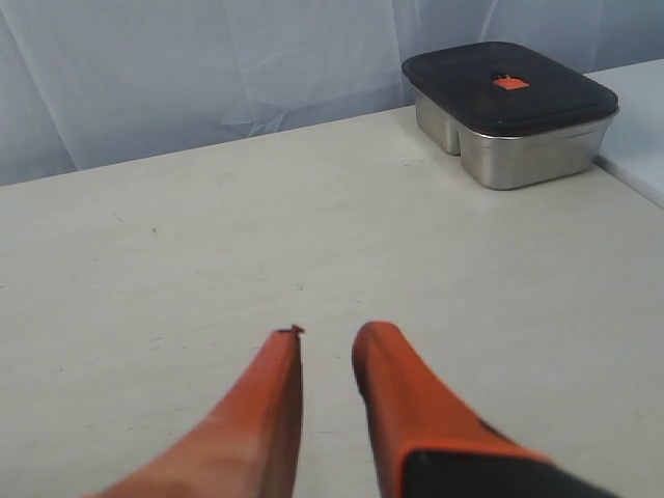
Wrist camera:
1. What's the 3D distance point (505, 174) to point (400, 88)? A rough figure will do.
Straight line: 28 centimeters.
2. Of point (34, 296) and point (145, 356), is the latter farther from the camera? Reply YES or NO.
NO.
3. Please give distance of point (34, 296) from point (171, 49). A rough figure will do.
Best guess: 35 centimeters.
